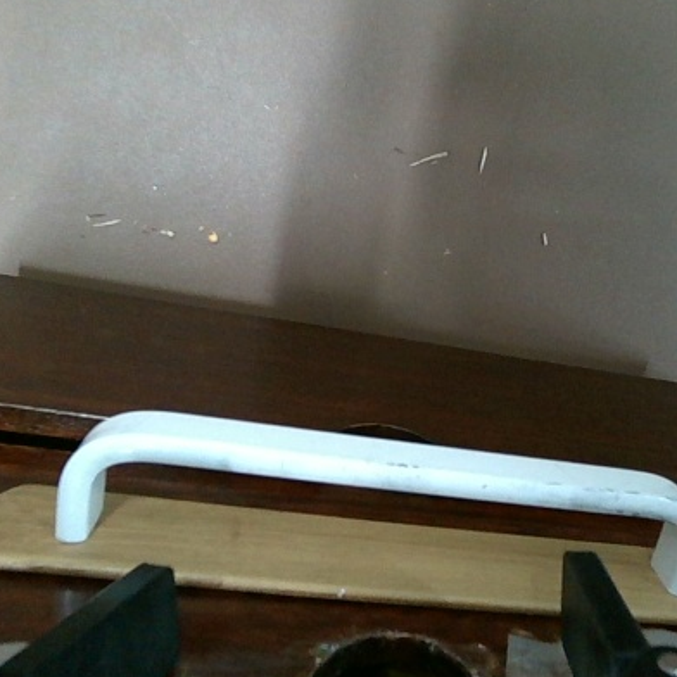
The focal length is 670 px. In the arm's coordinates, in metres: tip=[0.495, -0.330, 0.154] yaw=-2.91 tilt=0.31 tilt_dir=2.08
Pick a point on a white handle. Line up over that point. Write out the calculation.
White handle: at (387, 470)
Going straight down, the gripper lands at: (358, 406)
Gap right in the picture ~ 0.006 m
Gap up in the picture ~ 0.024 m, after correcting for the viewing angle (in raw pixels, the point is below the landing spot)
Picture right, in the arm's axes = (cos(yaw), sin(yaw)) = (cos(-2.91), sin(-2.91)) = (-0.973, -0.230)
Picture up, in the arm's axes = (-sin(yaw), cos(yaw)) = (0.230, -0.973)
Move = gap right * picture right + gap up * picture up = 0.006 * (-0.973, -0.230) + 0.024 * (0.230, -0.973) = (0.000, -0.025) m
Target = tip + move = (0.495, -0.330) + (0.000, -0.025) = (0.495, -0.355) m
Distance to move = sqrt(0.000**2 + (-0.025)**2) = 0.025 m
Lined up already (within 0.02 m)? 0.025 >= 0.02, so no
